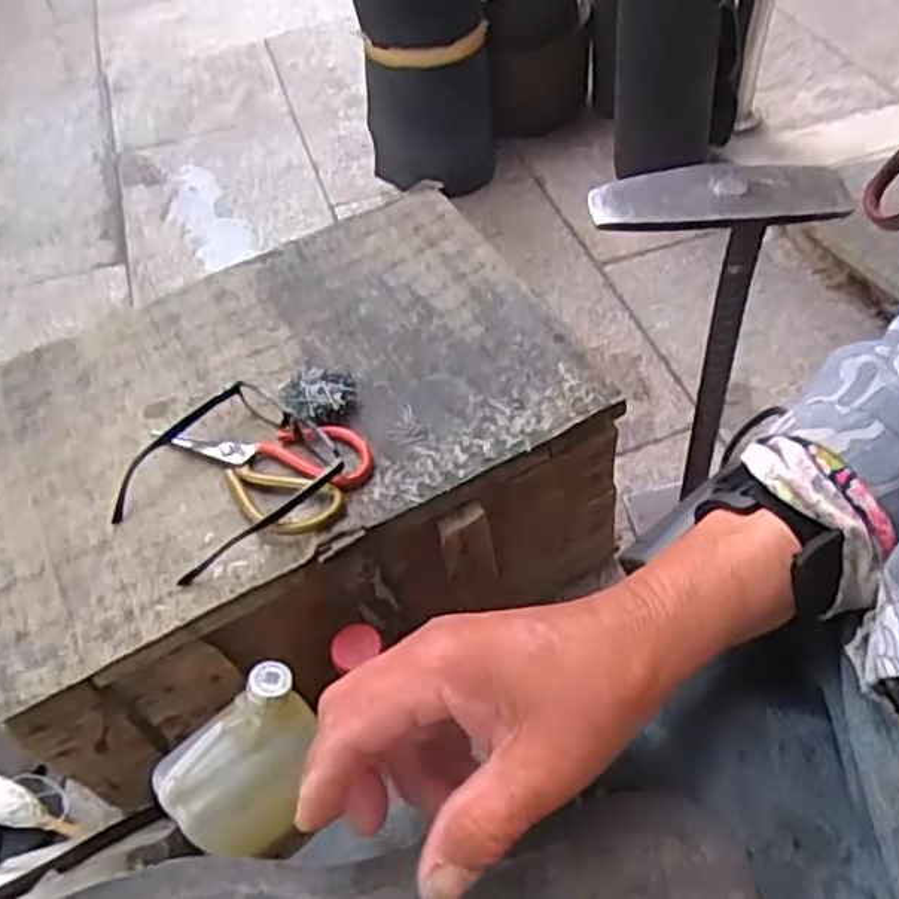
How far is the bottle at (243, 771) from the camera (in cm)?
61.5
